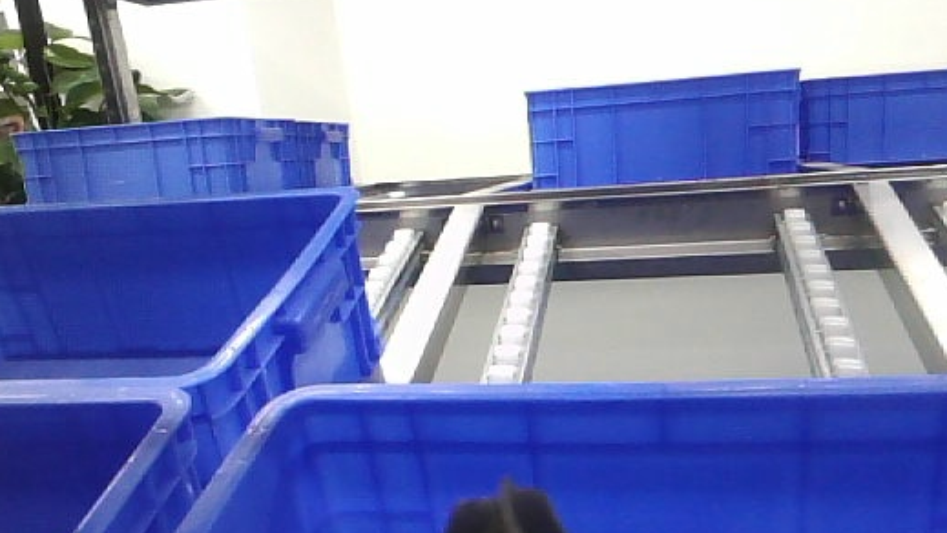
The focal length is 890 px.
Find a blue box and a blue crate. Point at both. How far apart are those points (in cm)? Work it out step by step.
Blue box: pixel (194, 156), depth: about 155.0 cm
Blue crate: pixel (721, 126), depth: about 135.5 cm
Offset across the image: about 86.2 cm
Depth offset = 155.0 - 135.5 = 19.5 cm
Distance = sqrt(offset across the image^2 + depth offset^2) = sqrt(86.2^2 + 19.5^2) = 88.4 cm
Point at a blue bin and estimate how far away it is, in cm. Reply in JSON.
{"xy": [44, 501], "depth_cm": 55.8}
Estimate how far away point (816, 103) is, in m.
1.556
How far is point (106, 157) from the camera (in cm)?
157.8
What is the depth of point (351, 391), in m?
0.487
